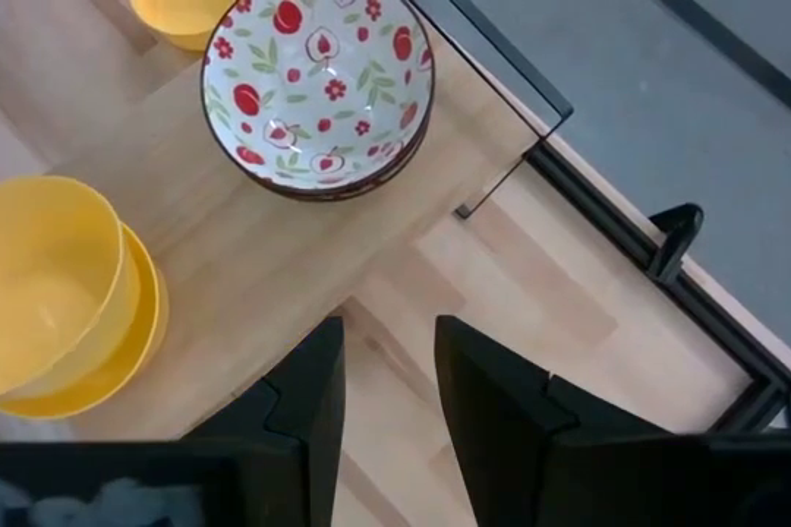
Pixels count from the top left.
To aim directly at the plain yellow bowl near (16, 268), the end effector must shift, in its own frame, down.
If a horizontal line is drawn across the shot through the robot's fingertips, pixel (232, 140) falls above it.
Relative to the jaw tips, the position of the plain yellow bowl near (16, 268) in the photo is higher.
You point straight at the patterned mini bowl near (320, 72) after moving 3.2 cm left and 6.1 cm up.
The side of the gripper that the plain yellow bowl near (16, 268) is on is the left.
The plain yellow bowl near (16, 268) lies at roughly 27.4 cm from the camera.
